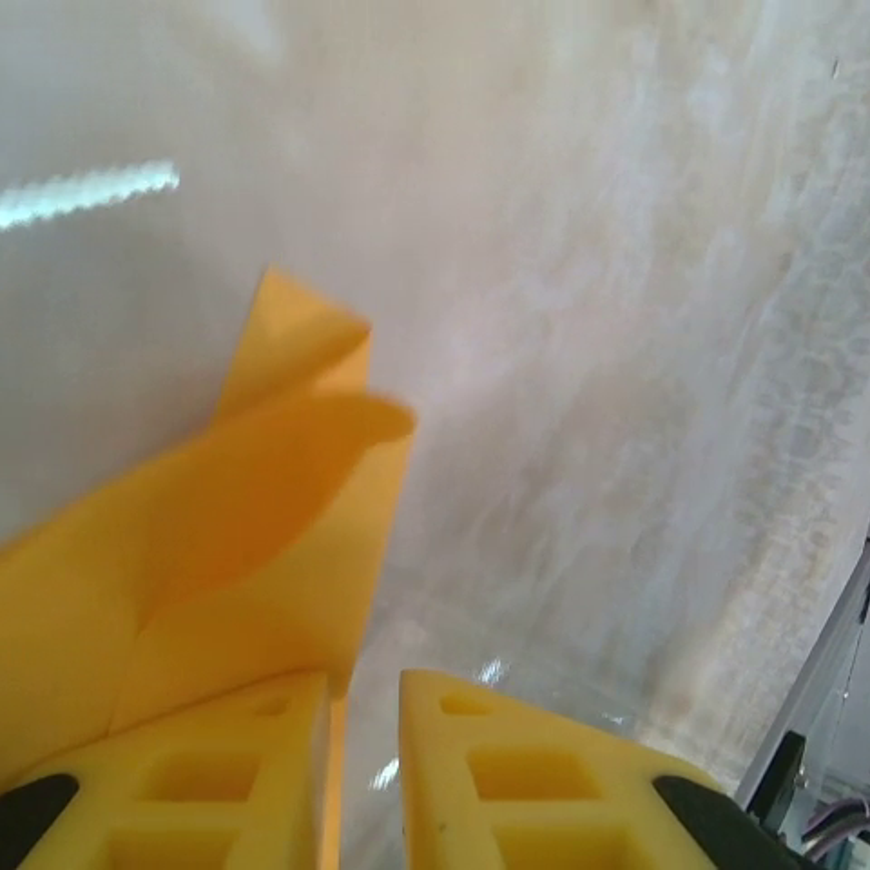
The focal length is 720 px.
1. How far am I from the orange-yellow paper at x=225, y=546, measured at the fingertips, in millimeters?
34 millimeters.
